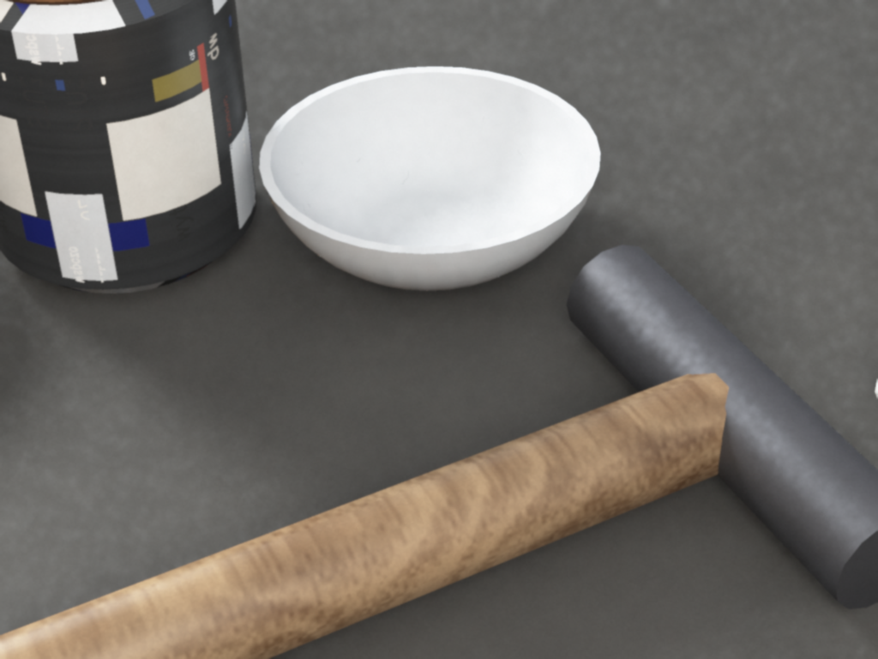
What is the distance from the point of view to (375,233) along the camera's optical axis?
0.456 meters

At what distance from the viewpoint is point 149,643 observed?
31.7 centimetres

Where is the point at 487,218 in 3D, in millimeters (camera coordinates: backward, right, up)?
(-461, 14, 32)

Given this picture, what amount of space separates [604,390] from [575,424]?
0.048 metres

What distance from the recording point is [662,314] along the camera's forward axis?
1.280ft

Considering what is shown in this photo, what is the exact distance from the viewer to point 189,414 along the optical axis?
0.403 meters

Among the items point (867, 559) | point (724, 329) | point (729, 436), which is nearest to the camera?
point (867, 559)

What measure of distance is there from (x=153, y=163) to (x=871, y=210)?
0.683ft

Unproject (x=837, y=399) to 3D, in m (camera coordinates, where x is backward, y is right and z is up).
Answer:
(-0.404, 0.101, -0.018)

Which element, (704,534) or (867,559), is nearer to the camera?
(867,559)

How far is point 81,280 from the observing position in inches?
17.04

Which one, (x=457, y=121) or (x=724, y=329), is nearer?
(x=724, y=329)

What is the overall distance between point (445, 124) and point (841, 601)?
200 mm

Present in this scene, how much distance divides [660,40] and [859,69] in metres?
0.067

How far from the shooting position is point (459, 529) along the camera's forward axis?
342mm

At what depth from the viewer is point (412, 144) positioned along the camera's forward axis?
47.9 cm

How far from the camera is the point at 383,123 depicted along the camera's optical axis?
47.7 centimetres
